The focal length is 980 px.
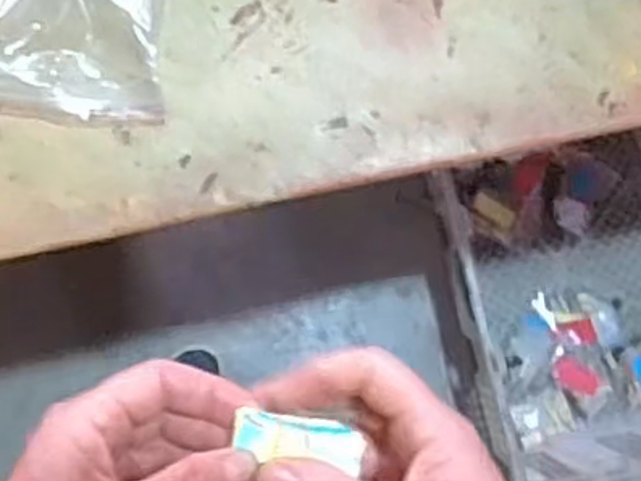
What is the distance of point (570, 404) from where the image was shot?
1347 mm

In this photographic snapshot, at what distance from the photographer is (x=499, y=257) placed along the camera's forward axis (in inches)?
53.89

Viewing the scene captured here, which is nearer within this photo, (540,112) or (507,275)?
(540,112)

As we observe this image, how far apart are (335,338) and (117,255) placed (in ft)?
1.021

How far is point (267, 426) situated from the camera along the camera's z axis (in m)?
0.396

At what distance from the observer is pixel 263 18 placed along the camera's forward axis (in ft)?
2.006

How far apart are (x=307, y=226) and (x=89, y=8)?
0.749 metres

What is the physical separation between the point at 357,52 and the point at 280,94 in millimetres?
57

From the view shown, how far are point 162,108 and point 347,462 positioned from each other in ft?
0.909

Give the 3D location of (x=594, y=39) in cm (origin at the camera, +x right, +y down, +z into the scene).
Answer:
(17.5, -12.9, 63.0)

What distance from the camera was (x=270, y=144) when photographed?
602 millimetres

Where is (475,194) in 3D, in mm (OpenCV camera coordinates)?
(209, -65, 1356)

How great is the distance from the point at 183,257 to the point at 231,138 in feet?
2.353

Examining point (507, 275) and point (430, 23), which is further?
point (507, 275)

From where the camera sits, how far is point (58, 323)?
1319 mm

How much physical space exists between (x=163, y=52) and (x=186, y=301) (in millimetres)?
740

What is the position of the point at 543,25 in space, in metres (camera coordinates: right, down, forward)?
(0.143, -0.139, 0.629)

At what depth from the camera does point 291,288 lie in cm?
133.3

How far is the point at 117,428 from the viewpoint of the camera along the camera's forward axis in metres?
0.385

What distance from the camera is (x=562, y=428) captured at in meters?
1.338
